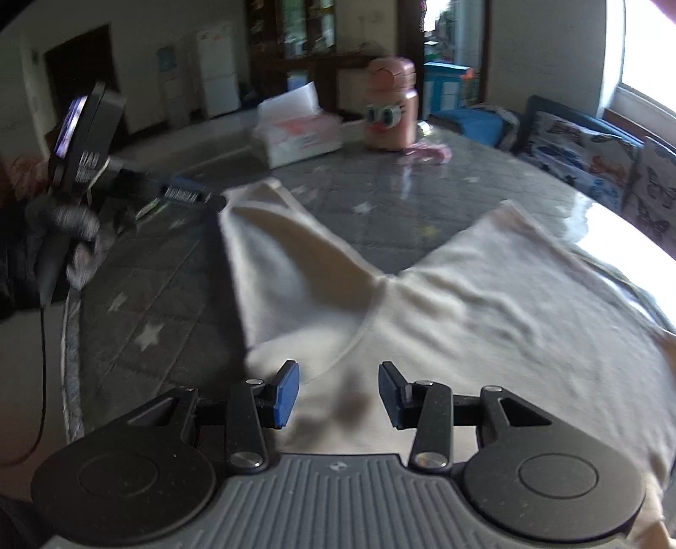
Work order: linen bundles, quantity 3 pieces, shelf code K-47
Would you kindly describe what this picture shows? A cream garment is spread out in front of a black gripper with blue-tipped fingers, while another gripper on the left is at one of its edges, and a tissue box and a pink bottle stand behind it.
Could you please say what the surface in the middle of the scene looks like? It is a table with a dark, quilted-looking cover patterned with pale stars.
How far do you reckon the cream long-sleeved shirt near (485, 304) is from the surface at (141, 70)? 5029 millimeters
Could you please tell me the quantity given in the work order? 3 pieces
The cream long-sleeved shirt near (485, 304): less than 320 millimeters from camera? yep
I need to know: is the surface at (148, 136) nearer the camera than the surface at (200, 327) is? nope
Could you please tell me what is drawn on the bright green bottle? The bottle is actually pink rather than green, and it has cartoon-like eyes on it.
